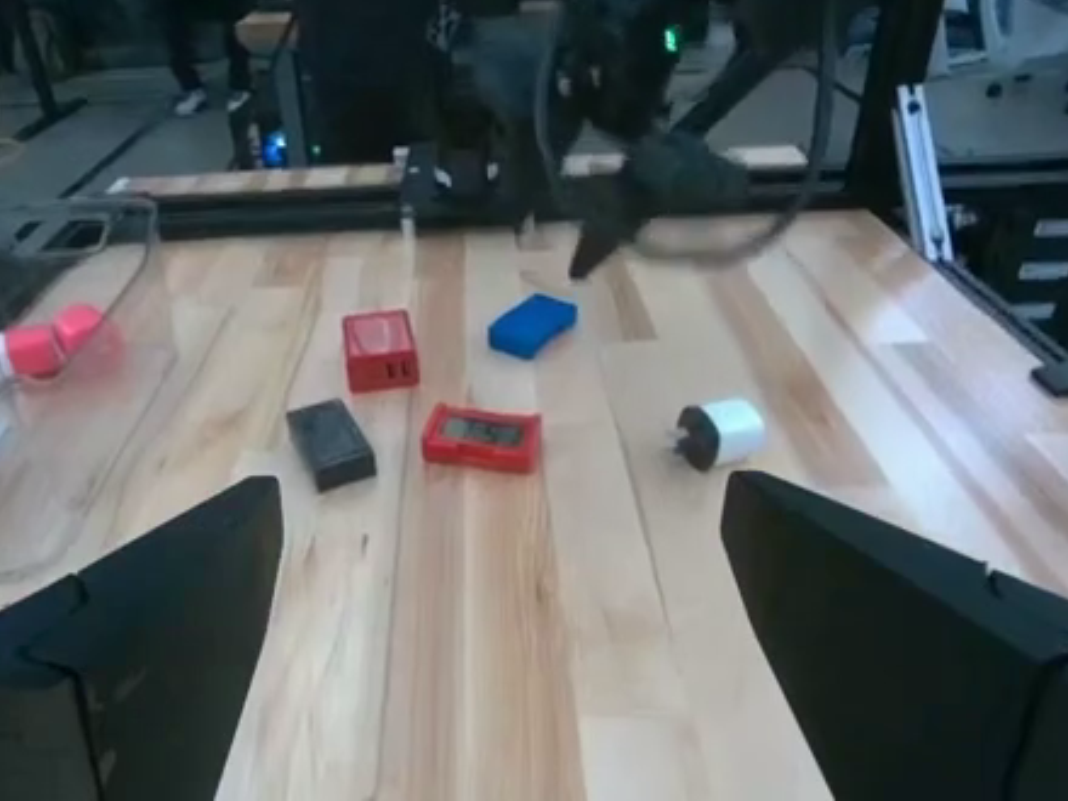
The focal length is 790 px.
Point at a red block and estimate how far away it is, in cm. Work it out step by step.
Location: (379, 338)
Endpoints: (345, 355), (414, 346)
Size in pixels = √((414 - 345)² + (355 - 346)²) = 70 px
Physical size ≈ 4.5 cm
Depth = focal length · physical size / size in pixels = 790 · 4.5 / 70 = 50.8 cm
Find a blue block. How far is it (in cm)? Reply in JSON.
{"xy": [542, 316], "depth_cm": 55.4}
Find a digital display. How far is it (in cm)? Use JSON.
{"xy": [462, 428], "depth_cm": 45.3}
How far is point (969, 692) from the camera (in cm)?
6.4
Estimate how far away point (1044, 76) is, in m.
3.639
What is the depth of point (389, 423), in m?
0.485
